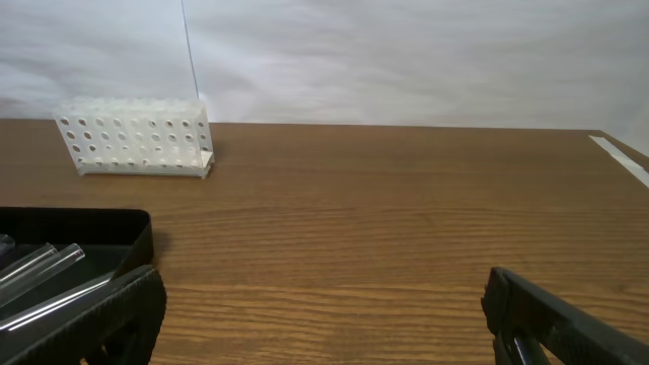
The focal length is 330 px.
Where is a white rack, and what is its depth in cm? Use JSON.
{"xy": [129, 136], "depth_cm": 43.1}
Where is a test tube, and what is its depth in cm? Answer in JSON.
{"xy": [55, 264], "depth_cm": 31.2}
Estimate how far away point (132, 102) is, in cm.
43.8
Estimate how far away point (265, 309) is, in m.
0.286
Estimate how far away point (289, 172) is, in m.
0.478
